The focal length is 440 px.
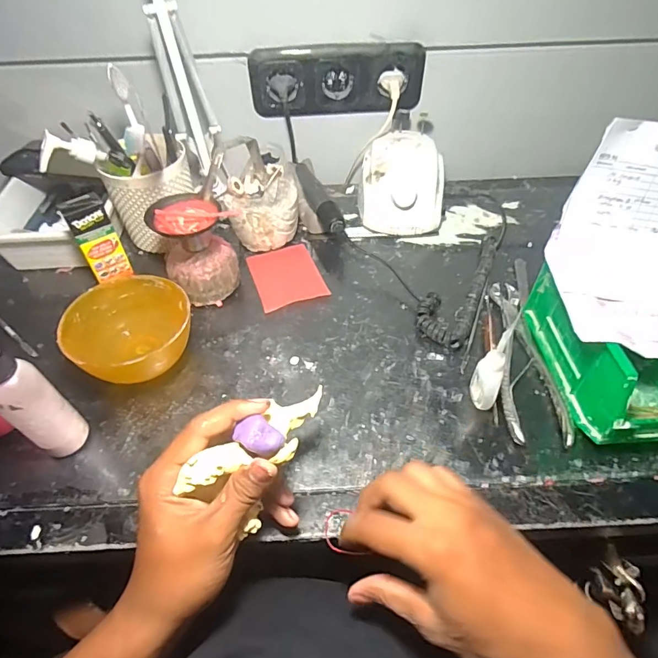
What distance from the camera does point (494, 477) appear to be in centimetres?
36.2

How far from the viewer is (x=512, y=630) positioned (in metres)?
0.241

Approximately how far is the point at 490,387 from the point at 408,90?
1.351ft

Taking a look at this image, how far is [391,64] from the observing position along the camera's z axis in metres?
0.546

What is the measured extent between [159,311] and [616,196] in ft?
1.386

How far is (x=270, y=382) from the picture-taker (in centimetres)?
42.2

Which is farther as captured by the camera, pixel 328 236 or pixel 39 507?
pixel 328 236

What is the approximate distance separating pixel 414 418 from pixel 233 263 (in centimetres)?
25.2

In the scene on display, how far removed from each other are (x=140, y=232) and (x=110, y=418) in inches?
9.30

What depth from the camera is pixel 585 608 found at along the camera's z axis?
25.8 centimetres

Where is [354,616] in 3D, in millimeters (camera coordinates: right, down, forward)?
(19, 218, 333)

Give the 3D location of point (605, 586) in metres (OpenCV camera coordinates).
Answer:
(0.253, 0.235, 0.401)

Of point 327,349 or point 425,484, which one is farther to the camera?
point 327,349

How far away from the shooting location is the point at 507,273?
0.517m

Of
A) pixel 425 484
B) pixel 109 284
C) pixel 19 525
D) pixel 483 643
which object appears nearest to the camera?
pixel 483 643

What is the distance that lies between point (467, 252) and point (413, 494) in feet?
1.129

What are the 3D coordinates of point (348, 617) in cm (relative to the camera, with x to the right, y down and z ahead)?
(1.4, 21.8, 33.1)

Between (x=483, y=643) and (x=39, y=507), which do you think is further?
(x=39, y=507)

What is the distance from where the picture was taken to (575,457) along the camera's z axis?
0.373 metres

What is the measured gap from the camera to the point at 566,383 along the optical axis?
40.7 cm

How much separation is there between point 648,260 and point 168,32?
509 mm

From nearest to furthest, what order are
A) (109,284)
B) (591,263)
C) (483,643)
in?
(483,643)
(591,263)
(109,284)

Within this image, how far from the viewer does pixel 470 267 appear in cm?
52.8
